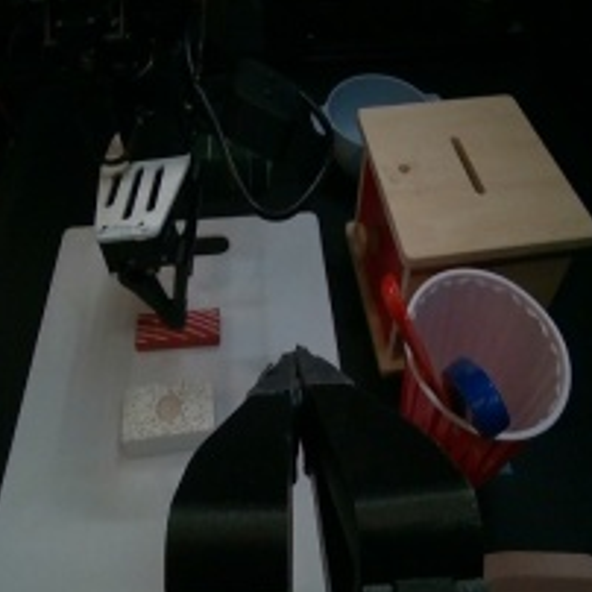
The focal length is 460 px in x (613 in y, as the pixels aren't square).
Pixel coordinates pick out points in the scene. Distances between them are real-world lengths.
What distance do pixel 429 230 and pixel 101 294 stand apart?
314 millimetres

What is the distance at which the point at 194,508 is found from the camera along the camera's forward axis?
7.3 cm

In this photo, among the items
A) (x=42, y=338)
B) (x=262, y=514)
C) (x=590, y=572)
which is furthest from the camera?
(x=42, y=338)

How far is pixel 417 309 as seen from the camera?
0.320m

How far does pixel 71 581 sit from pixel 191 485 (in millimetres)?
296

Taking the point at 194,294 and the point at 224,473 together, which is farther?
the point at 194,294

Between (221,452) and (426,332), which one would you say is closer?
(221,452)

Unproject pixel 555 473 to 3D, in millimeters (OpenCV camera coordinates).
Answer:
(206, 106, 370)

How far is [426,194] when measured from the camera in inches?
14.65

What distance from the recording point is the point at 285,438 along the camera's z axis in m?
0.093

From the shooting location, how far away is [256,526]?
0.071 metres

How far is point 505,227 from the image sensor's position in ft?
1.161

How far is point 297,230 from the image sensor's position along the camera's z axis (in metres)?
0.514

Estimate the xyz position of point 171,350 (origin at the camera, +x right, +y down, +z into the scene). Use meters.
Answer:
(-0.115, 0.038, 0.419)

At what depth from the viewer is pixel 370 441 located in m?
0.090

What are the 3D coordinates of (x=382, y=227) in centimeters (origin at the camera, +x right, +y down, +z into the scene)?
(7.3, -4.4, 39.6)

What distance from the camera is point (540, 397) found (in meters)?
0.301

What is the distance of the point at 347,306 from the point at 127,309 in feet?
0.708

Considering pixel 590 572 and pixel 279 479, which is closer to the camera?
pixel 279 479

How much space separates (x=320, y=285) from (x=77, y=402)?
242 millimetres

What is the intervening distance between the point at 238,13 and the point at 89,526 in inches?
21.97

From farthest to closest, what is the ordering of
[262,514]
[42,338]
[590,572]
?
[42,338]
[590,572]
[262,514]
